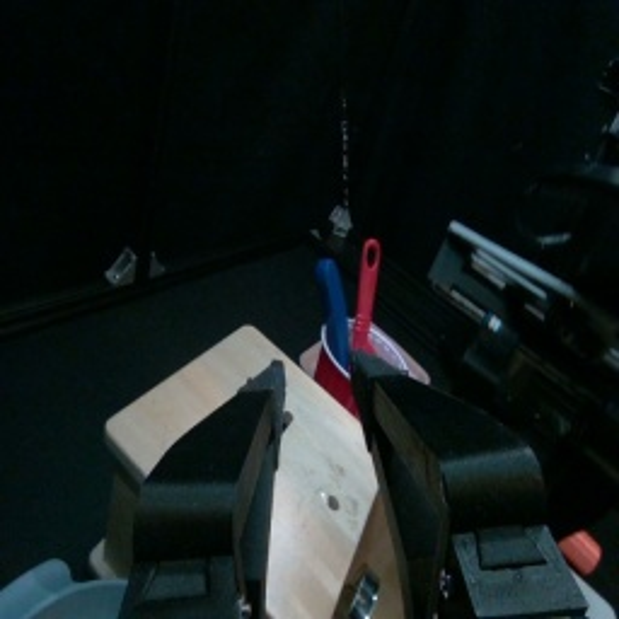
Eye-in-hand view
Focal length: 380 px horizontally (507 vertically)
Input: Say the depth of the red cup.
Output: Approx. 0.361 m
